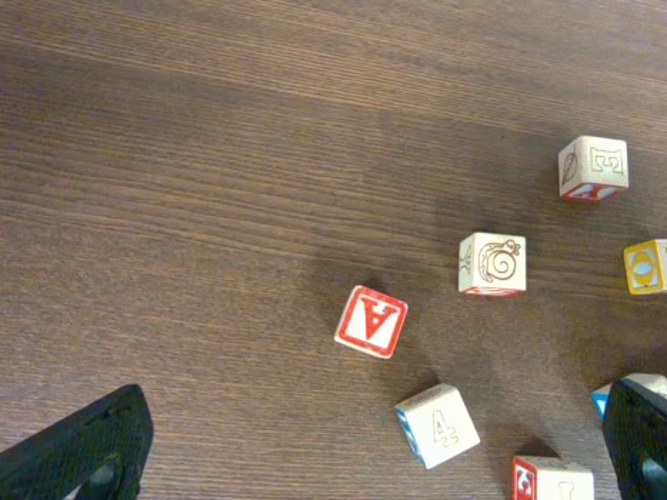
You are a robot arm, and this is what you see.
Which way do we move the snail-print block at (x=492, y=252) to line it up with the gripper, right or left in the photo? left
Assuming the fingertips can cover 7 centimeters in a straight line, is the red-faced cube at (x=369, y=329) close enough for them to reach? Write 1 for yes and 0 for no. 0
Moving forward 13 centimeters, would the gripper's fingertips go farther than the snail-print block at (x=492, y=252)? Write 1 for yes and 0 for no. 0
To put the snail-print block at (x=492, y=252) at the red-faced cube at (x=369, y=329), which way in the frame must it move? Answer with up or down. down
